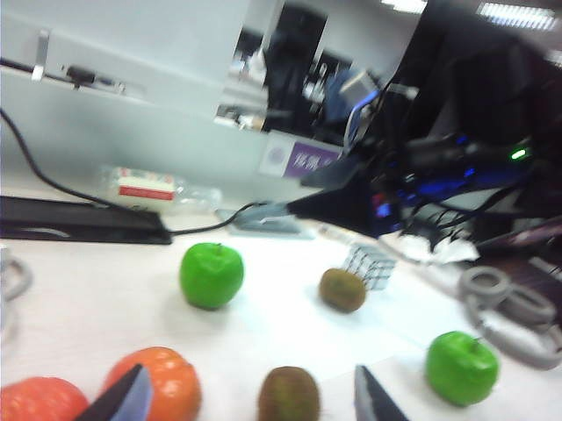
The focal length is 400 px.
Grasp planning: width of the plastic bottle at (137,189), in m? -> Something like 0.063 m.
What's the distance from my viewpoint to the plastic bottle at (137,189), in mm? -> Depth: 615 mm.
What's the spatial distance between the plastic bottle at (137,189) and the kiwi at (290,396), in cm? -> approx 40.7 cm
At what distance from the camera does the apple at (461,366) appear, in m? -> The camera is 0.453 m from the apple at (461,366).
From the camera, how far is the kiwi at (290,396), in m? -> The depth is 0.343 m.
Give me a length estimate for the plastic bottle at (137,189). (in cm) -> Approximately 19.8 cm.
